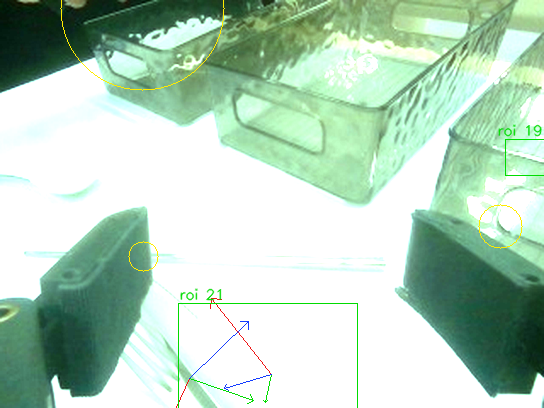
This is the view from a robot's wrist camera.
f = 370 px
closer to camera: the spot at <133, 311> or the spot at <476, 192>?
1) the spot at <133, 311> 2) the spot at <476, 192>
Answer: 1)
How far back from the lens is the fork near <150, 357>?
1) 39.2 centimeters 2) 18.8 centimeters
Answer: 2)
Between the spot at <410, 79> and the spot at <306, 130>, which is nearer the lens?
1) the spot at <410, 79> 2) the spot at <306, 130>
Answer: 2)
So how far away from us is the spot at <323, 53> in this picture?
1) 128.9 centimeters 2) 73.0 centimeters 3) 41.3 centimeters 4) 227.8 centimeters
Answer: 3)
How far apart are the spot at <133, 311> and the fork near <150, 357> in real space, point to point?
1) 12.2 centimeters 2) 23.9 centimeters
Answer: 1)
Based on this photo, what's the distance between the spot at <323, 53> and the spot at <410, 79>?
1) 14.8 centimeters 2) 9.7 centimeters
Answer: 2)
